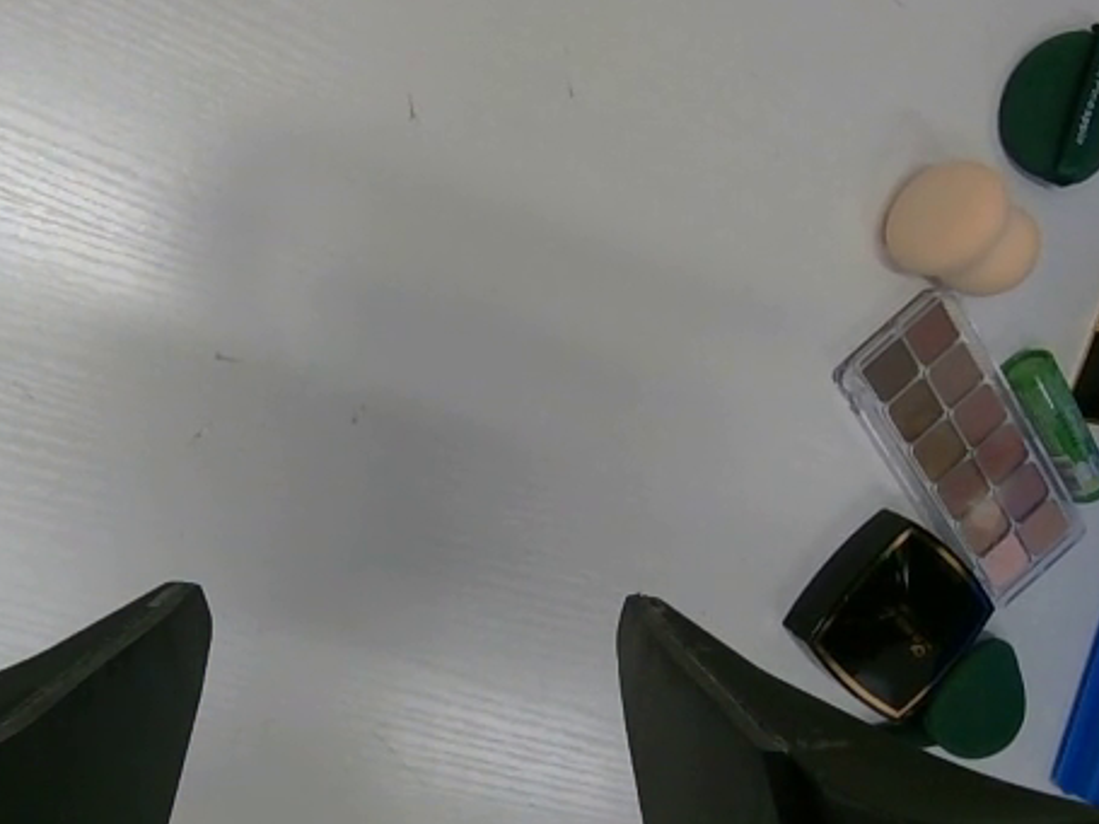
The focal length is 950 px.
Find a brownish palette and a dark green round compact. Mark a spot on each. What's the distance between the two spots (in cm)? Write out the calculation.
Brownish palette: pixel (931, 397), depth ≈ 35.7 cm
Dark green round compact: pixel (1063, 109), depth ≈ 33.6 cm
Gap in the image plane ≈ 10.8 cm
Depth gap = 35.7 − 33.6 = 2.1 cm
Total distance = √(gap in the image plane² + depth gap²) = √(10.8² + 2.1²) = 11.0 cm
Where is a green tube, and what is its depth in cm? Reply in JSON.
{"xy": [1032, 373], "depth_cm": 35.6}
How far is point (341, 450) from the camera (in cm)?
31.6
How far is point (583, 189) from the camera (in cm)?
31.2
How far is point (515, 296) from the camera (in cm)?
31.6
